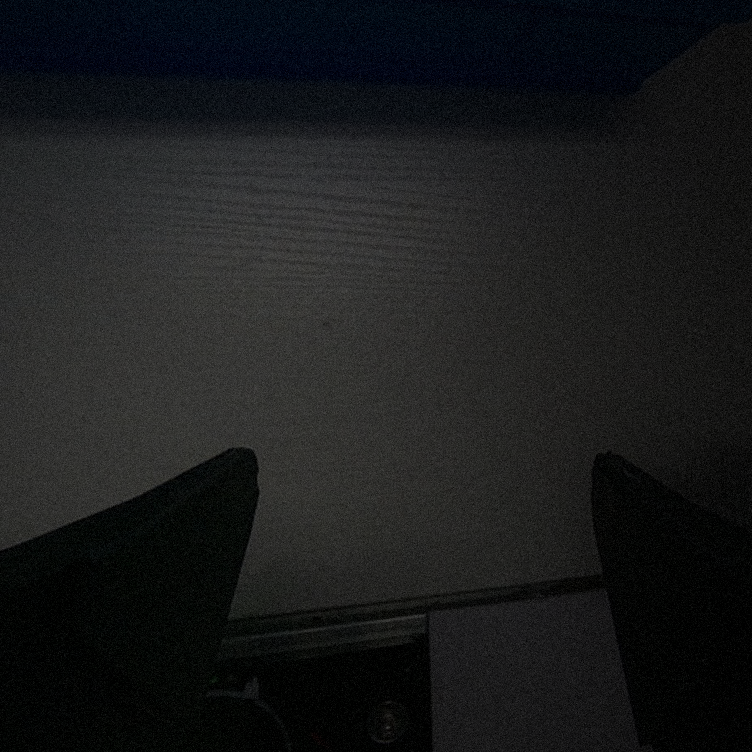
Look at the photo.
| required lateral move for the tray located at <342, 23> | left |
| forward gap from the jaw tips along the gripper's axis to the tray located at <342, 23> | 0.19 metres |
